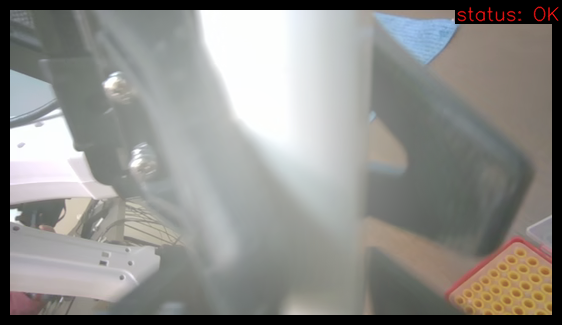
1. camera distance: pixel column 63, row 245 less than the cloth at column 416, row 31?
Yes
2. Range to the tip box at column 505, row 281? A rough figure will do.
23 cm
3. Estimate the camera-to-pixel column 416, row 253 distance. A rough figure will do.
33 cm
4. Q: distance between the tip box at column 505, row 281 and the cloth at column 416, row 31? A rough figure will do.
43 cm
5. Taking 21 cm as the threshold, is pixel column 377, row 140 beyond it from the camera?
Yes
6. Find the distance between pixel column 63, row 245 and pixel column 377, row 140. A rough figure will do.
43 cm
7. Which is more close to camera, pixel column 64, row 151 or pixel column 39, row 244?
Pixel column 64, row 151
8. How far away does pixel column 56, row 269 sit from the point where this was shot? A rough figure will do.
29 cm
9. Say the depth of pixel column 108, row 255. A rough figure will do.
32 cm
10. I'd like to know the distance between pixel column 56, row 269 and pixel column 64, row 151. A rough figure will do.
17 cm
